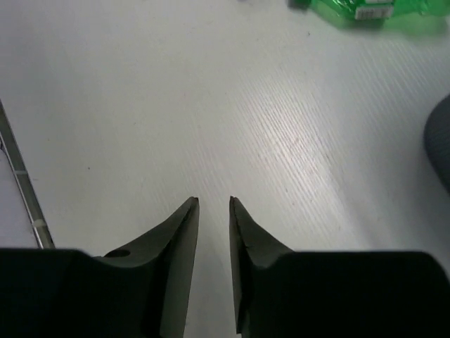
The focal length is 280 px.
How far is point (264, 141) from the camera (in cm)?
27.7
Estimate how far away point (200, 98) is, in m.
0.29
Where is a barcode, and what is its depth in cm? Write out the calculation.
Location: (364, 13)
Endpoints: (355, 13), (391, 12)
Apparent span = sqrt((391 - 355)**2 + (13 - 12)**2) = 36 px
Physical span ~ 3.2 cm
Distance from the camera = focal length * physical span / apparent span = 280 * 3.2 / 36 = 24.9 cm
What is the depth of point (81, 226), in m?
0.29
